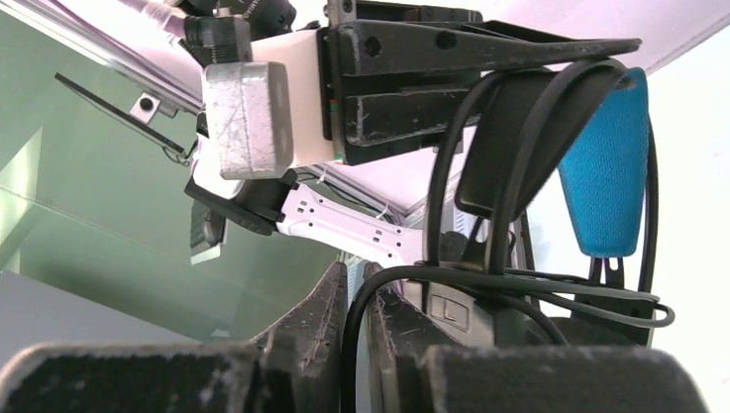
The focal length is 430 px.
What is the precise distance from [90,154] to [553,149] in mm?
1532

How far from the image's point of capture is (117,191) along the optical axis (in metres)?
1.458

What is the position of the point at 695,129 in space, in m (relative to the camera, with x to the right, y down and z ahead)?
(0.379, -0.088, 0.492)

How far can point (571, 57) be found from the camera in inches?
7.13

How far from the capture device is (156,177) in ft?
4.606

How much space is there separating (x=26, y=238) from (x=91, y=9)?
1.408 m

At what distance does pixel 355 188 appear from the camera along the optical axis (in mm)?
938

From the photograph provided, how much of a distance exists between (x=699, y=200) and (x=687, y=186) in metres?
0.023

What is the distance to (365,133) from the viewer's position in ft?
0.602

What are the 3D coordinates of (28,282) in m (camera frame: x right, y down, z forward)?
(-1.481, 0.335, 1.818)

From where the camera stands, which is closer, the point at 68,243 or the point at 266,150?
the point at 266,150

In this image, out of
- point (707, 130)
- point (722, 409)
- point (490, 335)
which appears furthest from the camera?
point (707, 130)

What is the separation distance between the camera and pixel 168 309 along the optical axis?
1.988 metres

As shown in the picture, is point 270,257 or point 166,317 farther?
point 166,317

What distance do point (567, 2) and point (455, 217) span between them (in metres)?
0.385

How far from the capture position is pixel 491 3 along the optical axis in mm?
615

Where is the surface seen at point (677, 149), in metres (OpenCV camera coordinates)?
(0.364, -0.067, 0.501)

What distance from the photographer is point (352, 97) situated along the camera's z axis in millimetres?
181

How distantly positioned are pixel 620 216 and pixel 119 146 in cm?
143.1

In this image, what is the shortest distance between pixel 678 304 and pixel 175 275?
1777mm

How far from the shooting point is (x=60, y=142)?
1.319 metres

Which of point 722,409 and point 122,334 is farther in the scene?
point 122,334

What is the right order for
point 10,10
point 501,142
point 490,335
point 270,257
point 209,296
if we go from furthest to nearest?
point 209,296, point 270,257, point 10,10, point 501,142, point 490,335
